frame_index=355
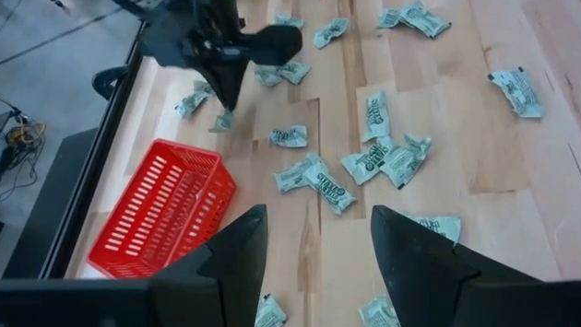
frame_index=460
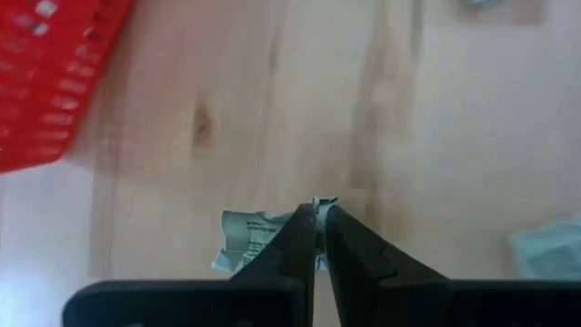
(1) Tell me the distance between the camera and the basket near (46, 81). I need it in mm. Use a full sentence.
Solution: Along the camera's viewing axis, the basket near (46, 81) is 103 mm out.
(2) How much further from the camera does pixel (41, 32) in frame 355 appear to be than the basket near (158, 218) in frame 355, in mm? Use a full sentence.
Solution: Relative to the basket near (158, 218) in frame 355, pixel (41, 32) in frame 355 is further back by 3001 mm.
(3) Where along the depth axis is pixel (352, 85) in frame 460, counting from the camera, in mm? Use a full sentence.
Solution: The camera sees pixel (352, 85) in frame 460 at a depth of 115 mm.
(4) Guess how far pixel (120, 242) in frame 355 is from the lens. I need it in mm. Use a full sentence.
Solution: Pixel (120, 242) in frame 355 appears at a camera distance of 336 mm.
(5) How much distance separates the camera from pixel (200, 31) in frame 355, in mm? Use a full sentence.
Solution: Looking through the camera, pixel (200, 31) in frame 355 is about 273 mm away.
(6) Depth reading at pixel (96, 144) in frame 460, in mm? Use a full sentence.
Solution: The camera sees pixel (96, 144) in frame 460 at a depth of 128 mm.
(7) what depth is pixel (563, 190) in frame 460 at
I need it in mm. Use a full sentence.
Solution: Seen from the camera, pixel (563, 190) in frame 460 lies at a depth of 103 mm.
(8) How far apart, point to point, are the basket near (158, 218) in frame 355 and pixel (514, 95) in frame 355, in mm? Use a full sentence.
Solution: The Euclidean distance from the basket near (158, 218) in frame 355 to pixel (514, 95) in frame 355 measures 397 mm.
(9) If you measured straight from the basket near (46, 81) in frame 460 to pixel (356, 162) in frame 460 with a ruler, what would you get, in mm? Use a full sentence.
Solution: The Euclidean distance from the basket near (46, 81) in frame 460 to pixel (356, 162) in frame 460 measures 113 mm.
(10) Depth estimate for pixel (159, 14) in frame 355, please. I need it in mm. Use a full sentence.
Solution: From where the picture was taken, pixel (159, 14) in frame 355 is about 290 mm away.
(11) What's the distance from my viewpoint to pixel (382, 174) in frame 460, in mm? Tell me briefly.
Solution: The scene depth at pixel (382, 174) in frame 460 is 112 mm.
